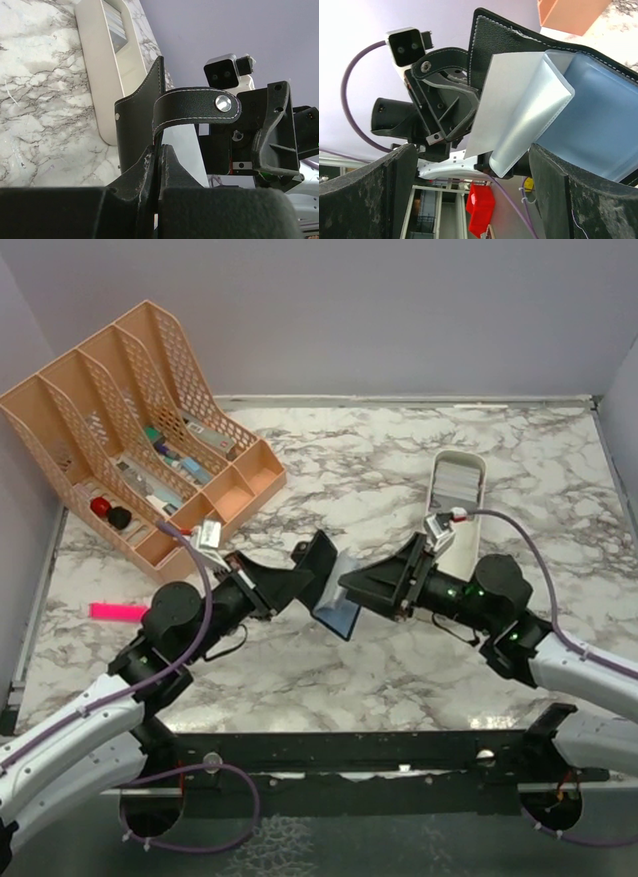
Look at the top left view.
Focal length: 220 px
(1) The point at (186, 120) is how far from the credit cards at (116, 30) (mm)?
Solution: 435 millimeters
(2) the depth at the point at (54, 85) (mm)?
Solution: 367 millimeters
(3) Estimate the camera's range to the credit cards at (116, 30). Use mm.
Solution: 482 millimeters
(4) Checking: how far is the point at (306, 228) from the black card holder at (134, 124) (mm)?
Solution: 660 millimeters
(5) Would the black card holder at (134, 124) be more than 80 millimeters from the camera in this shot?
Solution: yep
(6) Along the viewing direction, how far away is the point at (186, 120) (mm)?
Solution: 110 millimeters
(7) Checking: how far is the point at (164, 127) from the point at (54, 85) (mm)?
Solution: 312 millimeters
